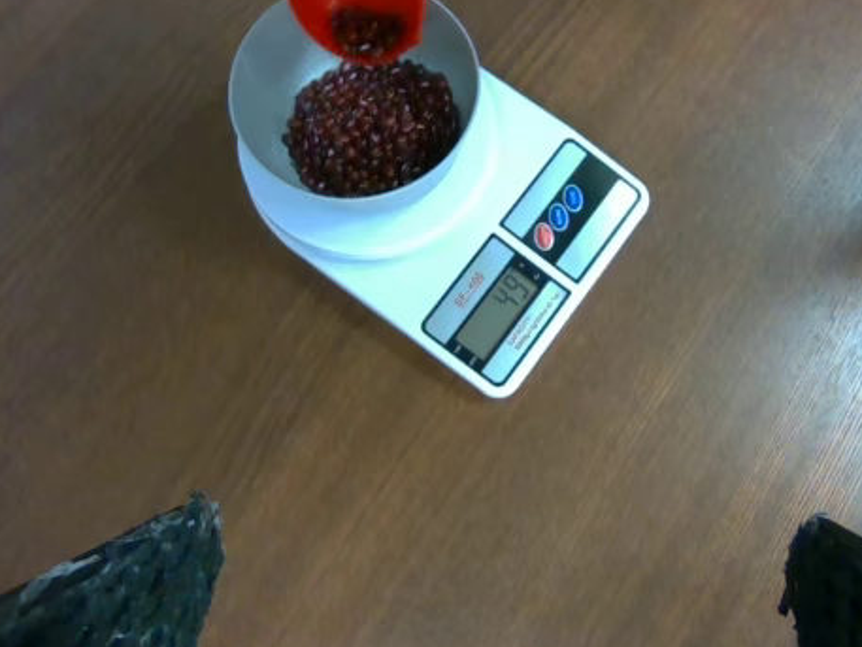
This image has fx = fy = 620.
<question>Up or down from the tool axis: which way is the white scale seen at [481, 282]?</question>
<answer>down</answer>
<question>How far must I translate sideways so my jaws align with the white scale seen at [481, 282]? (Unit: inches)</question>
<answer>0.7 inches left</answer>
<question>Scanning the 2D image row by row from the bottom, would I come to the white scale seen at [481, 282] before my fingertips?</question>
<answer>no</answer>
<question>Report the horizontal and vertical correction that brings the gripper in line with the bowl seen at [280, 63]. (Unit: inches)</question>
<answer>4.8 inches left, 2.3 inches up</answer>
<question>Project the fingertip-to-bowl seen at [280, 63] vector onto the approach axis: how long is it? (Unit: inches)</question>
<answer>10.9 inches</answer>
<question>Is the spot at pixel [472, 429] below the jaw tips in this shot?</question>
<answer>no</answer>
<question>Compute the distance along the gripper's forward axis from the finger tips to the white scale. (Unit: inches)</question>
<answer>9.8 inches</answer>
